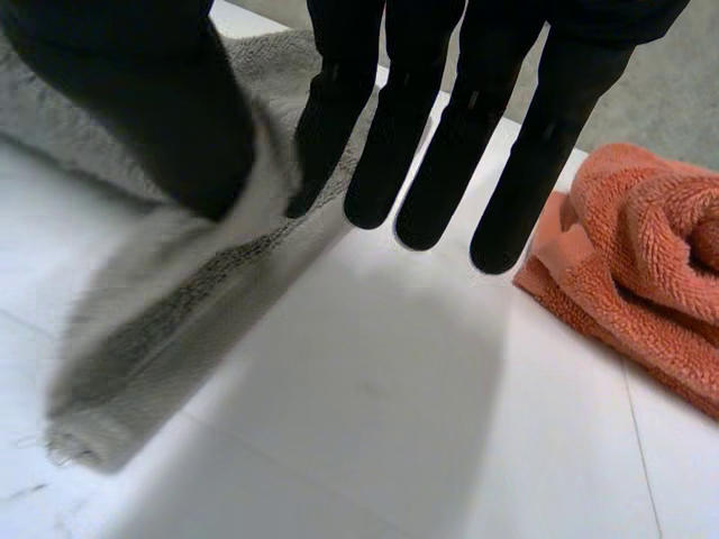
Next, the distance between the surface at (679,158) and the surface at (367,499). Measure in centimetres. About 58.6 cm.
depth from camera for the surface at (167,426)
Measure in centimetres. About 12.0 cm.
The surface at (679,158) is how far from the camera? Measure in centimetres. About 52.2 cm.
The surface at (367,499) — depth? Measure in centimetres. About 12.1 cm.
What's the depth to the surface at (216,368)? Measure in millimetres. About 139 mm.
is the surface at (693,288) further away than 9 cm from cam Yes.
